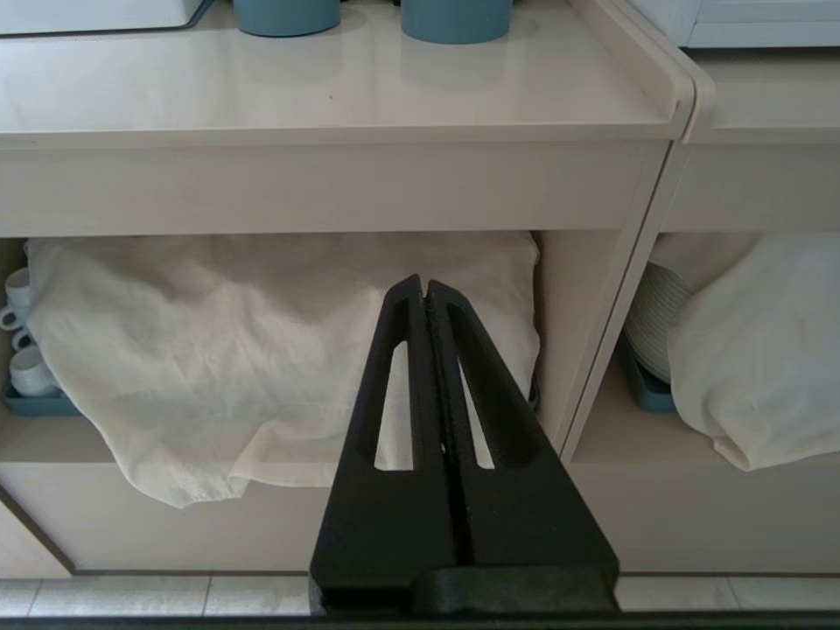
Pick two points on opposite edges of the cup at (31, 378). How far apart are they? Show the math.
Physical size: about 7.4 cm
Opposite edges: (18, 352), (41, 396)
Size in the image = sqrt((41 - 18)^2 + (396 - 352)^2) = 50 px
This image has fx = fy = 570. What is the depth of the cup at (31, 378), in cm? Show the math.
Depth = focal length * physical size / size in the image = 570 * 7.4 / 50 = 84.4 cm
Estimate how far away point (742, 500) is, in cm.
85.7
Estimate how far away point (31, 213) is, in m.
0.515
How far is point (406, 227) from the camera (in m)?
0.525
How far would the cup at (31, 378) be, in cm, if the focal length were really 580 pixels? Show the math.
Depth = focal length * physical size / size in the image = 580 * 7.4 / 50 = 85.8 cm
